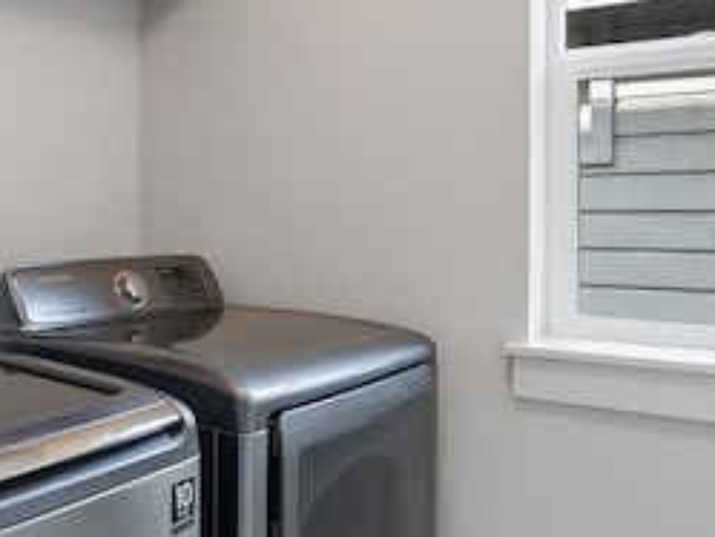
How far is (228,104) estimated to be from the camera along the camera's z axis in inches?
88.4

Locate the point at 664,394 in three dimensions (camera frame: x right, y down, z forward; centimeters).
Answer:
(57, 23, 180)

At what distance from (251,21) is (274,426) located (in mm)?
1175

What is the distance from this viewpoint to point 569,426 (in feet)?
6.25

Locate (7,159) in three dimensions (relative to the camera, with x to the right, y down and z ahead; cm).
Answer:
(-84, -26, 201)

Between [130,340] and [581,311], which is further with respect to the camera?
[581,311]

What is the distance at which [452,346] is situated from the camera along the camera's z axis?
6.58 ft

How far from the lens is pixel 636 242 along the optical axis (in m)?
1.97

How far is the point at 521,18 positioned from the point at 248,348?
91 centimetres

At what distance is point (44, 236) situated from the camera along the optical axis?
2114 millimetres

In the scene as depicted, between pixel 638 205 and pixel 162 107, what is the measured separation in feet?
4.03

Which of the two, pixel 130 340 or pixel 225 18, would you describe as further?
pixel 225 18

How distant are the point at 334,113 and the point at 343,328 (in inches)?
21.7

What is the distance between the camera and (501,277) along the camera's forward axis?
1.95 m

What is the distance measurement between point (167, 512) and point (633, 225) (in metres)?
1.22

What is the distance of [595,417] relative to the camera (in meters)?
1.88

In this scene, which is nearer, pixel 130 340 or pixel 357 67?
pixel 130 340

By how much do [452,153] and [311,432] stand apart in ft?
2.49

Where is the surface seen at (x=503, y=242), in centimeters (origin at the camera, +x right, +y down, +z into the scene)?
(30, -6, 194)

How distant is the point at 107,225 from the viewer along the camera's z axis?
2.32m

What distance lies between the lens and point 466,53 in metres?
1.95
